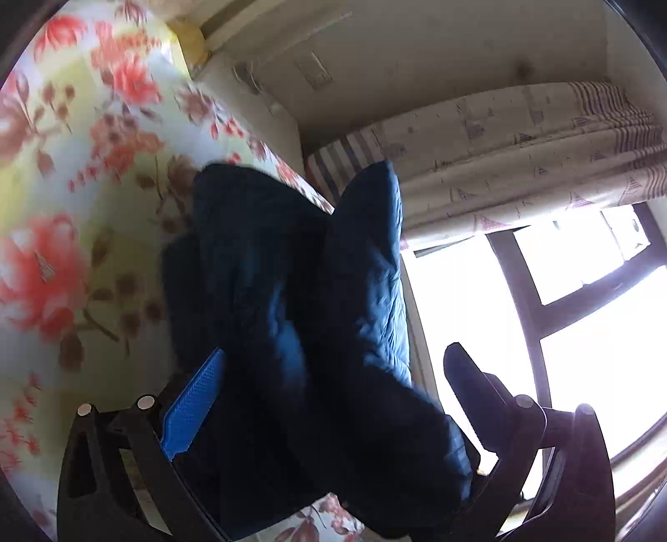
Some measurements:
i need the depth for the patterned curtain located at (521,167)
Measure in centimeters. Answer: 66.4 cm.
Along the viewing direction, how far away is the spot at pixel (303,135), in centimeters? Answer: 110.2 cm.
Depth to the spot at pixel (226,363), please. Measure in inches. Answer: 4.3 in.
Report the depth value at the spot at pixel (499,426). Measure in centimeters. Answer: 6.2 cm.
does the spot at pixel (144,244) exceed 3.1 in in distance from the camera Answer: Yes.
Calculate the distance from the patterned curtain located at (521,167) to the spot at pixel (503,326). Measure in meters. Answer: 0.682 m.
